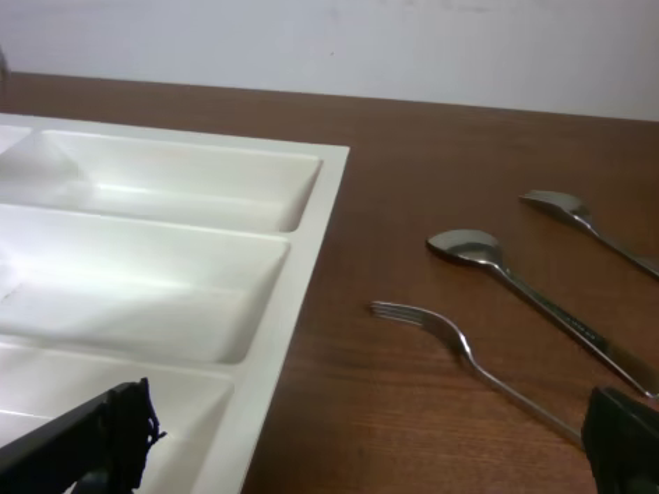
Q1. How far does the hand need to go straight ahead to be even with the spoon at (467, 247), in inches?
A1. About 9.7 in along the axis.

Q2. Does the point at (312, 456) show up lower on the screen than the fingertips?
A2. Yes.

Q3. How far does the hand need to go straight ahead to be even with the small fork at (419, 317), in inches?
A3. About 7.4 in along the axis.

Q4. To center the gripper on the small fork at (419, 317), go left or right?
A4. The answer is right.

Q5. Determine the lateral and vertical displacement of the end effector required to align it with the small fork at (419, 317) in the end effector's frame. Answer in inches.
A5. It's 1.4 in right and 4.1 in down in the gripper's frame.

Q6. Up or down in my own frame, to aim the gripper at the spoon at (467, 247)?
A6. In the gripper's own frame, the vertical direction toward the spoon at (467, 247) is down.

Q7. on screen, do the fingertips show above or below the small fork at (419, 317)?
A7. In the photo, the fingertips are below the small fork at (419, 317).

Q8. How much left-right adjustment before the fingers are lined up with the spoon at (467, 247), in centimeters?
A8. Estimate: 7.8 cm right.

